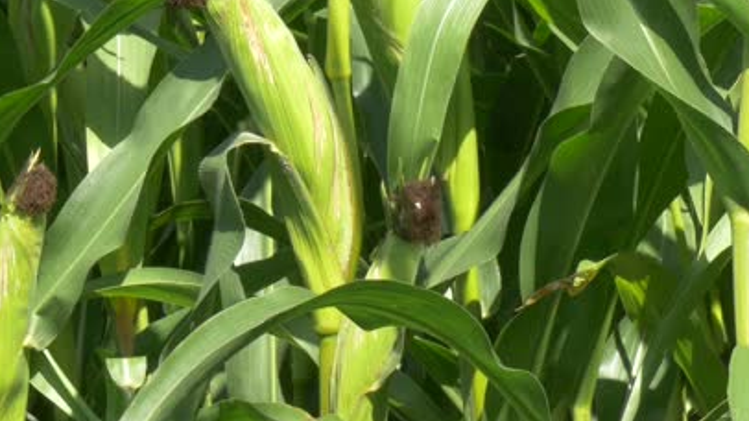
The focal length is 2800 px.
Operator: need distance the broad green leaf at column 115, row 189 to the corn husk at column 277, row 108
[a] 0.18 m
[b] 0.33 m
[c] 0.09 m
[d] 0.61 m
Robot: [a]
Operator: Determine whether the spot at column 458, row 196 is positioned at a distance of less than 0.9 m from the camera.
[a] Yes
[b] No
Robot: [b]
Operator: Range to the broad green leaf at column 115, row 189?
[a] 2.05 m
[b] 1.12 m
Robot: [a]
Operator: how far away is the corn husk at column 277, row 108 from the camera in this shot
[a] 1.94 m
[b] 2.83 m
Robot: [a]
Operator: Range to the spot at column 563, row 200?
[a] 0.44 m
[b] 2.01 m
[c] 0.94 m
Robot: [b]
